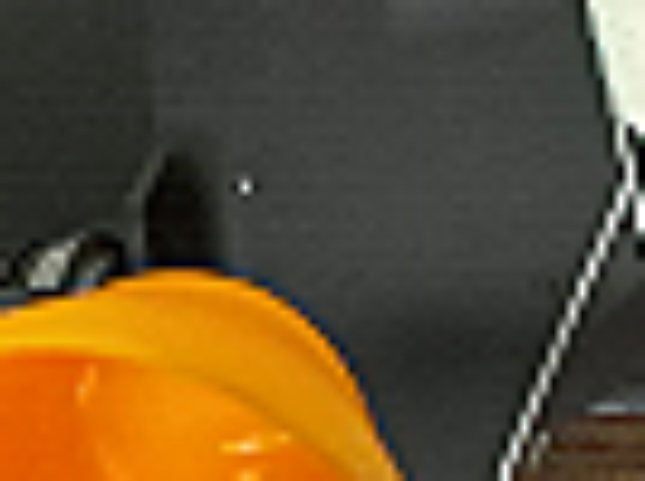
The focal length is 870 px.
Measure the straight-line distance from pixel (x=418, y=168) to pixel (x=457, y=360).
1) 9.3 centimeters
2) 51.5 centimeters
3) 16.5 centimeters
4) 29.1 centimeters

1)

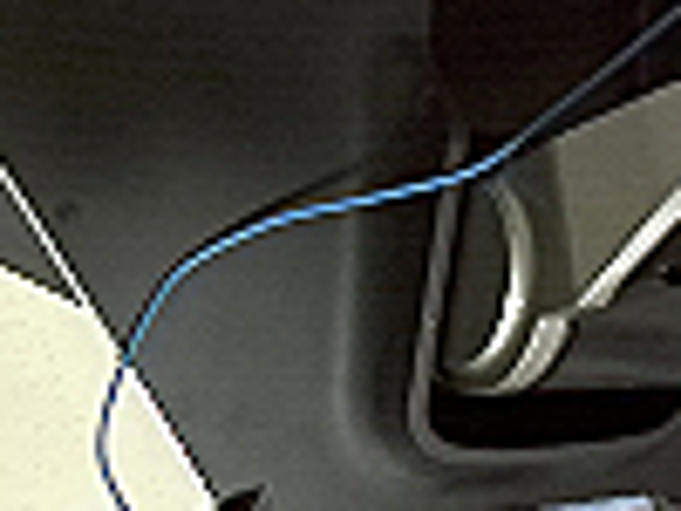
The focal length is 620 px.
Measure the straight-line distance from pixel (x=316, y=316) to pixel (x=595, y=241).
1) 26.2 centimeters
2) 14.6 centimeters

2)

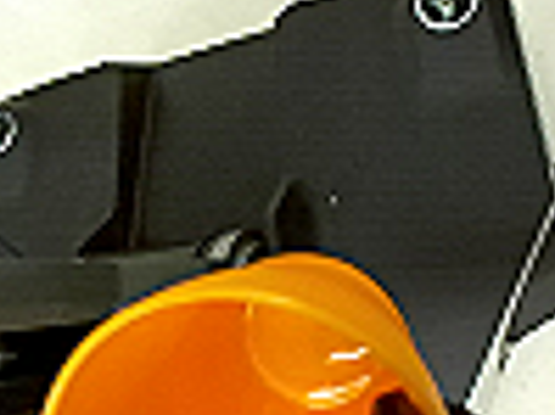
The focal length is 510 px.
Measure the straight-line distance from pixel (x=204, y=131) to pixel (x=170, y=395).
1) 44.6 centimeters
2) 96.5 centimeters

1)

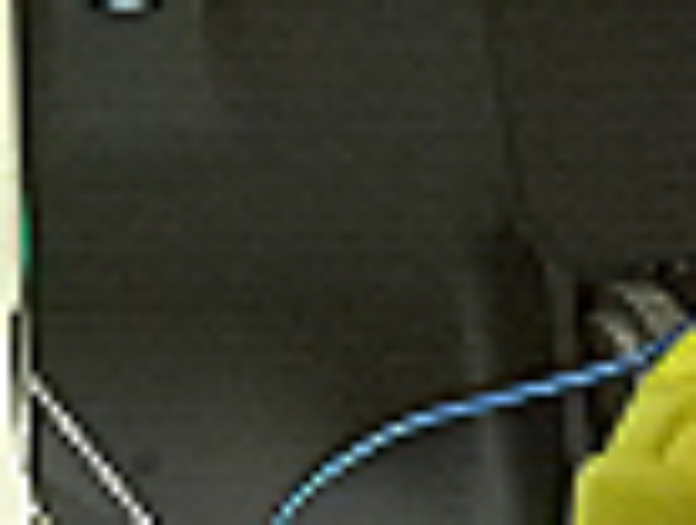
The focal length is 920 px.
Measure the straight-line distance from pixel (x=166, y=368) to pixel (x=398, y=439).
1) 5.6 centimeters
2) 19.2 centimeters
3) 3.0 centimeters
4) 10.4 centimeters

4)

